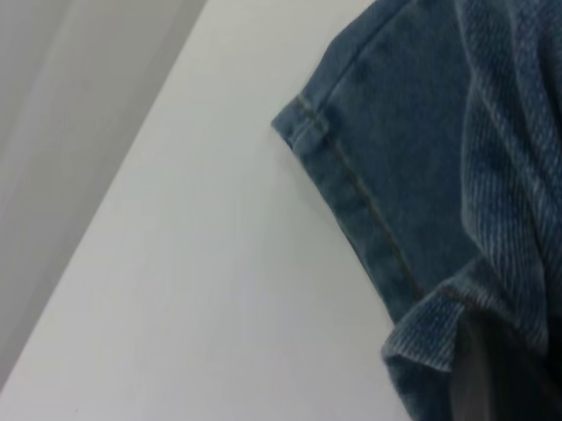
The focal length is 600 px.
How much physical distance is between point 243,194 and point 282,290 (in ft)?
0.16

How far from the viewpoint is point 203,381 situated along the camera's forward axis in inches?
10.53

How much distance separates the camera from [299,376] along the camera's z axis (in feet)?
0.81

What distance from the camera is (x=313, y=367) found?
24.4 cm

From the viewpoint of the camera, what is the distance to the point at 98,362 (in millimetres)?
297

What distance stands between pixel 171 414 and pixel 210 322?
46 mm

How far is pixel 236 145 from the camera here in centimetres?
27.5

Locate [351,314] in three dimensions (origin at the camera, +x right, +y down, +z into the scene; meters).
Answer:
(0.028, 0.041, 0.239)

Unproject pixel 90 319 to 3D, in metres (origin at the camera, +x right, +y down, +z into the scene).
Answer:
(-0.095, 0.054, 0.303)

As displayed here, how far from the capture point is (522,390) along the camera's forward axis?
94 mm

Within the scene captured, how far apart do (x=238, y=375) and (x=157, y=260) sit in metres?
0.07

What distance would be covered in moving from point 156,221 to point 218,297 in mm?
51

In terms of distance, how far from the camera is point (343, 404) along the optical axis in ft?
0.77

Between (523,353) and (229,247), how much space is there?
17.7 centimetres

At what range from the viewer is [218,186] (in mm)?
277

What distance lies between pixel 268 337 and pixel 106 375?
91 mm

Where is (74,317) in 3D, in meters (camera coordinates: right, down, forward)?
(-0.105, 0.054, 0.308)

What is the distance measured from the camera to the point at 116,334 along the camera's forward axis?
0.964 ft
